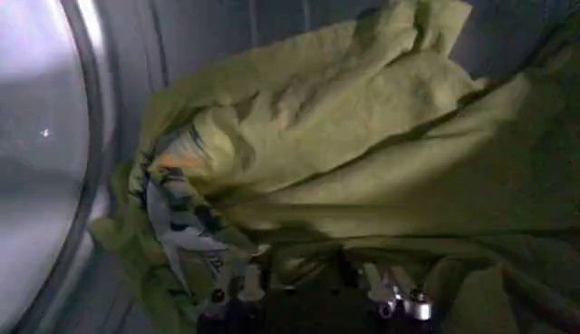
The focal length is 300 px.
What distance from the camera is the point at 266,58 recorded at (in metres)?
0.203

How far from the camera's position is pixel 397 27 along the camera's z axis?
0.202 meters

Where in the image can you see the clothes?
(362,154)
